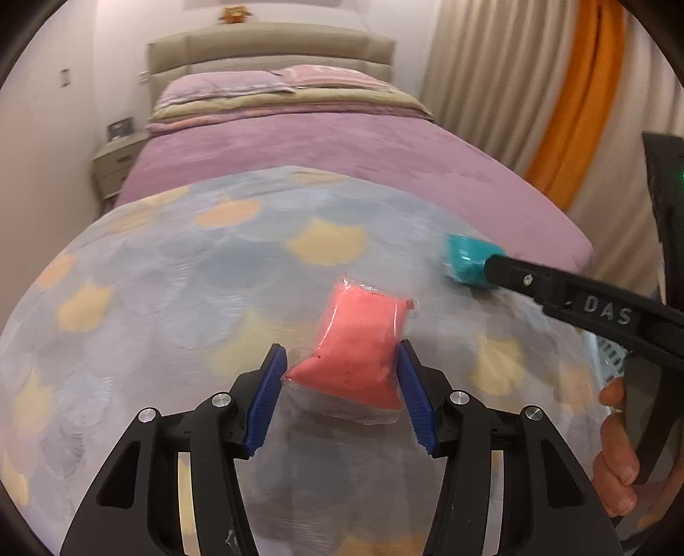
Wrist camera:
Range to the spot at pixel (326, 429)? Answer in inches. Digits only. 4.5
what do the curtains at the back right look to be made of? Fabric
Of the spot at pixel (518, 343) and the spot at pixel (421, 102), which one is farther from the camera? spot at pixel (421, 102)
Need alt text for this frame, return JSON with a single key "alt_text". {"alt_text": "A black and blue gripper around a small pinkish-red packet, with a teal packet further back and a bed behind."}
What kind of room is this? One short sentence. It looks like a bedroom.
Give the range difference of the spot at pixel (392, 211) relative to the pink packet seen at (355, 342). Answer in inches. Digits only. 4.4
